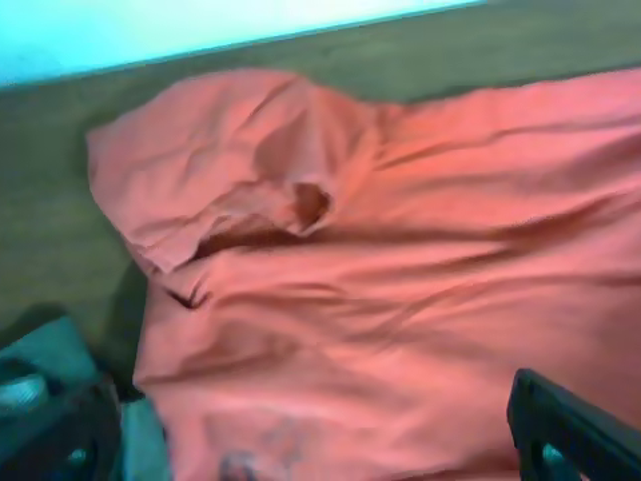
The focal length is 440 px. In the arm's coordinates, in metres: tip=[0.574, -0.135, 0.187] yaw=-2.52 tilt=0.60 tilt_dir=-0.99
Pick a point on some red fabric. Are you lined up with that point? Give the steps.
Red fabric: at (391, 251)
Where the gripper would land if lowered straight down: (307, 334)
Error right in the image: about 0.056 m
Error up in the image: about 0.054 m
Image right, in the arm's axes = (cos(yaw), sin(yaw)) = (cos(-2.52), sin(-2.52)) = (-0.813, -0.582)
Image up, in the arm's axes = (-sin(yaw), cos(yaw)) = (0.582, -0.813)
Move = error right * image right + error up * image up = 0.056 * (-0.813, -0.582) + 0.054 * (0.582, -0.813) = (-0.014, -0.076) m
New position = tip + move = (0.574, -0.135) + (-0.014, -0.076) = (0.560, -0.211) m
Length of the move = sqrt((-0.014)^2 + (-0.076)^2) = 0.077 m
Lined up (within 0.02 m)? 0.077 >= 0.02, so no
